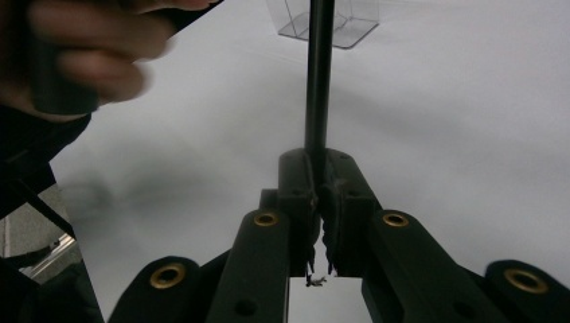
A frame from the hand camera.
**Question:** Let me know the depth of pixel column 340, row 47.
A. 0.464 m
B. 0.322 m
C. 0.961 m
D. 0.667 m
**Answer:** B. 0.322 m

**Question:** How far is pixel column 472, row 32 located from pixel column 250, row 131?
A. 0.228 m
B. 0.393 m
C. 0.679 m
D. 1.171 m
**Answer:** A. 0.228 m

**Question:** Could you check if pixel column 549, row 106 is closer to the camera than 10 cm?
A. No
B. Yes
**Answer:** A. No

